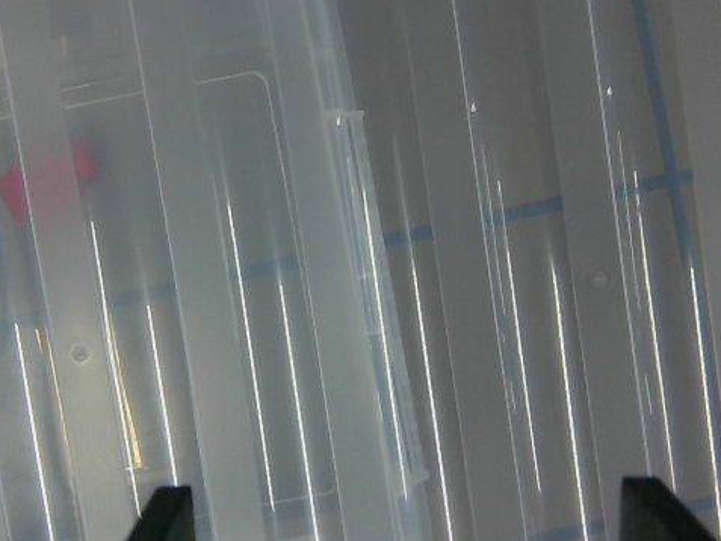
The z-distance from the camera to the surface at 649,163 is 507 mm.
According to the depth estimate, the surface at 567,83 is 501 mm from the camera.
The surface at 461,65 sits 498 mm from the camera.
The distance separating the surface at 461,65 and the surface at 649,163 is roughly 153 mm.
